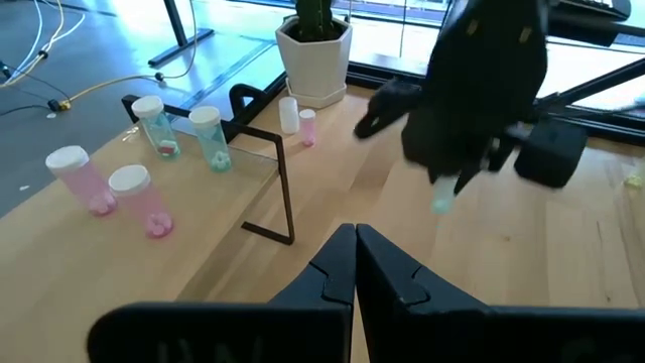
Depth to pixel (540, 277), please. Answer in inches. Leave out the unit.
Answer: 16.0
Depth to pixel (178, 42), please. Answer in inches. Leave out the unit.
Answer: 113.3
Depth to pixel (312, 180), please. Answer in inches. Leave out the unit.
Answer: 20.8
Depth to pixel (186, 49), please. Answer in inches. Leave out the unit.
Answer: 113.4
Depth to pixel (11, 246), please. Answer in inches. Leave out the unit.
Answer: 10.6
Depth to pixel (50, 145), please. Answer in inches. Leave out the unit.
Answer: 76.7
